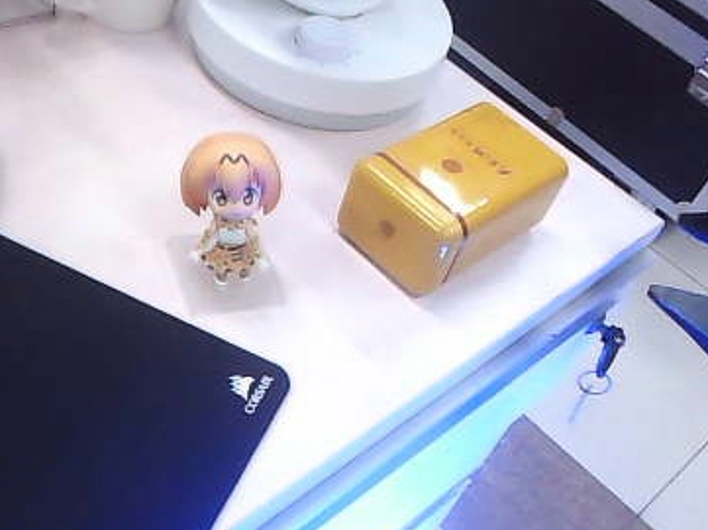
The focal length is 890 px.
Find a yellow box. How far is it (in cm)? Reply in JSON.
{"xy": [440, 199], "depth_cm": 54.5}
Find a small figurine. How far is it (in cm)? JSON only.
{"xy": [230, 175], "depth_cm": 47.3}
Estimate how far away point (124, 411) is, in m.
0.47
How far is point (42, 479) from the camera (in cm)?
43.5
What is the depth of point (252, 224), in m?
0.51
